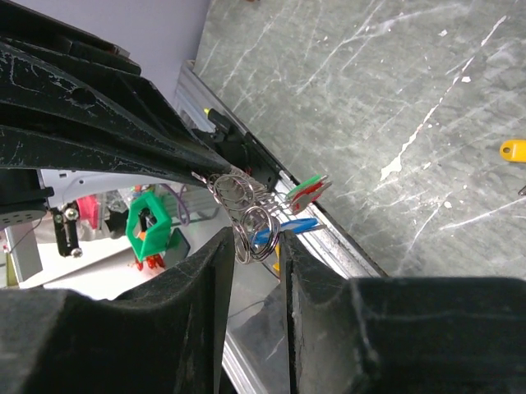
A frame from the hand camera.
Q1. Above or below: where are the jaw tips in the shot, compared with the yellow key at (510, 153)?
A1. The jaw tips appear below the yellow key at (510, 153) in the shot.

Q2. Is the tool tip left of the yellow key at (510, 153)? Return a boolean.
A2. True

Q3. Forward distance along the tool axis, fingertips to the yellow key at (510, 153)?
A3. That'd be 161 millimeters.

